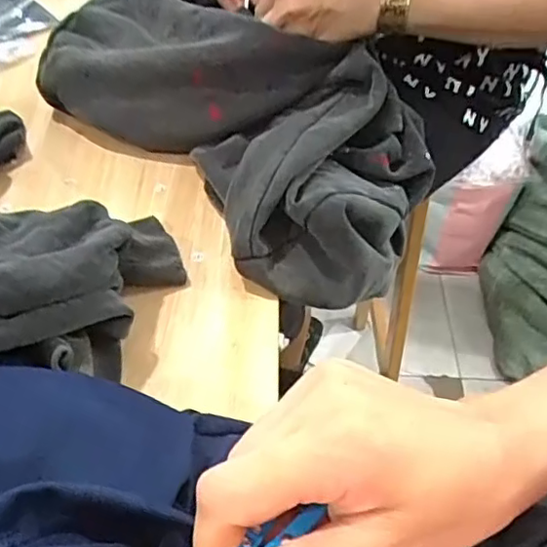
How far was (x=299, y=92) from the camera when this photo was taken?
0.57m

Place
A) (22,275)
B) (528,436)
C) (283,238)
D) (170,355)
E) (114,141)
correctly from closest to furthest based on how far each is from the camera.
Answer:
(528,436), (22,275), (170,355), (283,238), (114,141)

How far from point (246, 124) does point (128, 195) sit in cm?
12.9

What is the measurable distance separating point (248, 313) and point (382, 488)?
325 millimetres

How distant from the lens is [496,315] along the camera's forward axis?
1483 millimetres

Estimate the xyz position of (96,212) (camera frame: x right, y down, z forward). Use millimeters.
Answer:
(-141, -49, 490)

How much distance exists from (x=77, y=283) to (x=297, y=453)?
258 mm

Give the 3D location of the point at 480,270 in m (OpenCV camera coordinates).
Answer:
(0.509, -0.005, 1.550)

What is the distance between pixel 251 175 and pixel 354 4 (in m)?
0.19

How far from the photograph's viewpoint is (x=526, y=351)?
1394mm

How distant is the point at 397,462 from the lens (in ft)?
0.60

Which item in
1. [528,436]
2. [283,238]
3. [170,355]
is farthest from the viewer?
[283,238]

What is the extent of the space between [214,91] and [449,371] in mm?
1022

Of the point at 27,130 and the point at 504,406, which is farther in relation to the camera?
the point at 27,130

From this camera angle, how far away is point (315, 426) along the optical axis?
18.5cm

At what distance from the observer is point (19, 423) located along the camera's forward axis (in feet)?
0.98

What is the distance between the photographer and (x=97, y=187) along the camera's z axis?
1.914 ft

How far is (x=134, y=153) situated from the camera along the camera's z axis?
609 millimetres

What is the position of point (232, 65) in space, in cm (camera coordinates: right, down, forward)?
(-3.6, -18.1, 55.2)

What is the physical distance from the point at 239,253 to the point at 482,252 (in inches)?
46.72

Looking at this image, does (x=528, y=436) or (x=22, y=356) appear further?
(x=22, y=356)

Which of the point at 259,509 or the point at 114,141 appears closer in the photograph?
the point at 259,509

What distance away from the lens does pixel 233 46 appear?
21.39 inches
